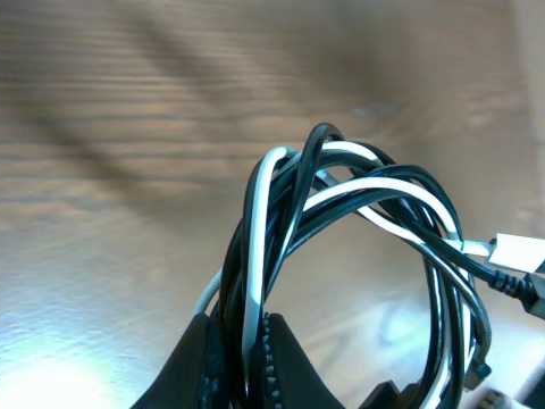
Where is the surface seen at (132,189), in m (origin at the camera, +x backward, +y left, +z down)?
(-0.258, 0.101, -0.011)

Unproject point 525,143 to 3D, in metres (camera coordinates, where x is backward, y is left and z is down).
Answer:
(-0.739, -0.477, -0.115)

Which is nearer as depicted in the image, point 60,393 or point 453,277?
point 453,277

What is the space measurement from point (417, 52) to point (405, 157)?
0.155m

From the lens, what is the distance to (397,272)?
454 mm

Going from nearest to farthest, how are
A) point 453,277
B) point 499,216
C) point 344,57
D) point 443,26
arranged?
point 453,277, point 344,57, point 443,26, point 499,216

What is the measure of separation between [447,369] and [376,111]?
1.168 feet

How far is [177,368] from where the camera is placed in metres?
0.065

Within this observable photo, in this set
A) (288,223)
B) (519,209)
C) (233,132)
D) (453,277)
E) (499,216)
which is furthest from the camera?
(519,209)

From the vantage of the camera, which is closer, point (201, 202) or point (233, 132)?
point (201, 202)

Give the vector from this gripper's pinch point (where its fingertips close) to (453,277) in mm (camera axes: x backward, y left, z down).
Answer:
(-45, -75, -7)

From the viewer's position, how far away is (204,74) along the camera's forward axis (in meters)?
0.304

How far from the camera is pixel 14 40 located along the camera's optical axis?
0.217 metres

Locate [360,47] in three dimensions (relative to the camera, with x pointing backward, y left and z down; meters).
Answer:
(-0.441, -0.102, -0.184)

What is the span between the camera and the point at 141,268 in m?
0.259

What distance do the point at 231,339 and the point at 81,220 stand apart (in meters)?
0.190

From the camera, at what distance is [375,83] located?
1.488 ft

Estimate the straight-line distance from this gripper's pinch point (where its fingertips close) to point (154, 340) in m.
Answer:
0.194

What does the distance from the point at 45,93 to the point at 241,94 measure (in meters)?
0.157

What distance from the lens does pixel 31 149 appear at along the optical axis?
0.219 metres

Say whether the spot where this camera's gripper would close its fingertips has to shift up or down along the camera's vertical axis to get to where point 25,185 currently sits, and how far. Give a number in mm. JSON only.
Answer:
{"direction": "up", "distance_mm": 46}

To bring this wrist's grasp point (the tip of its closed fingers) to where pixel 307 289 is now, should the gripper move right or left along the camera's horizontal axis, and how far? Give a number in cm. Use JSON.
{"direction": "right", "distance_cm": 4.2}

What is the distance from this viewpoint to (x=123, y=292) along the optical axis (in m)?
0.249

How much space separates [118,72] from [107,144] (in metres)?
0.055

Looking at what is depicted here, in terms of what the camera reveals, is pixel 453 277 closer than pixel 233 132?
Yes

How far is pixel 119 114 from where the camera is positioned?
0.256 meters

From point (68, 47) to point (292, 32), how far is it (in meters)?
0.217
